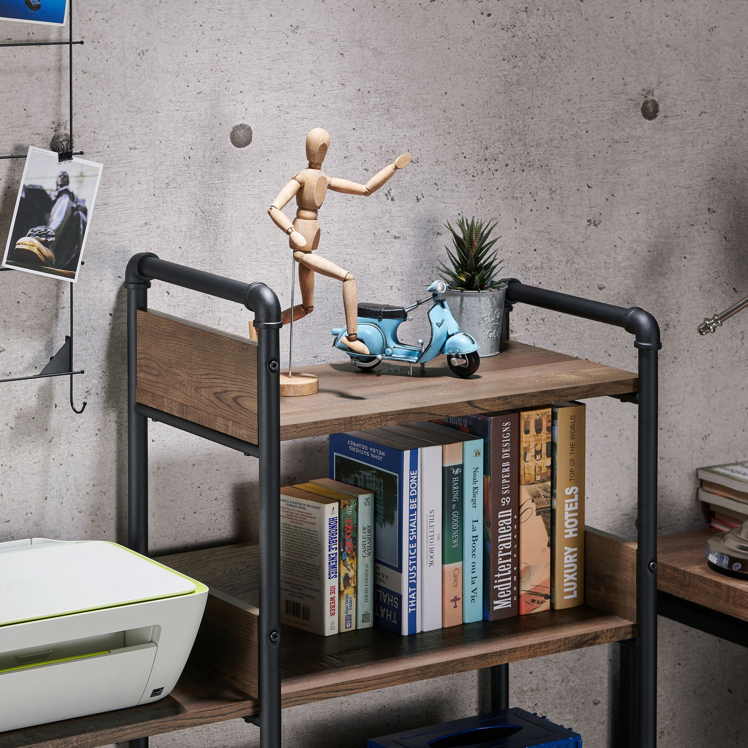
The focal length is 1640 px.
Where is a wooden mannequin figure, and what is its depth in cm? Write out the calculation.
Pixel: (308, 230)
Edge pixels: (321, 129), (344, 343)
Apparent size = sqrt((344 - 321)**2 + (343 - 129)**2) = 215 px
True size ~ 25.9 cm
Depth = focal length * true size / apparent size = 1640 * 25.9 / 215 = 197.6 cm
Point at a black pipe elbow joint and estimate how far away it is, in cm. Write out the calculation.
Pixel: (263, 306)
Edge pixels: (252, 283), (275, 328)
Apparent size = sqrt((275 - 252)**2 + (328 - 283)**2) = 51 px
True size ~ 5.5 cm
Depth = focal length * true size / apparent size = 1640 * 5.5 / 51 = 176.9 cm
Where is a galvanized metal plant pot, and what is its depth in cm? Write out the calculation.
Pixel: (479, 316)
Edge pixels: (468, 291), (496, 353)
Apparent size = sqrt((496 - 468)**2 + (353 - 291)**2) = 68 px
True size ~ 9.0 cm
Depth = focal length * true size / apparent size = 1640 * 9.0 / 68 = 217.1 cm
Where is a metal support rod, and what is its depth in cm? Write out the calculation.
Pixel: (292, 311)
Edge pixels: (290, 378), (292, 251)
Apparent size = sqrt((292 - 290)**2 + (378 - 251)**2) = 127 px
True size ~ 15.6 cm
Depth = focal length * true size / apparent size = 1640 * 15.6 / 127 = 201.4 cm
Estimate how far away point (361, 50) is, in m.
2.229
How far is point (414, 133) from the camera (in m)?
2.287
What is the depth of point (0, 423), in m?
2.082
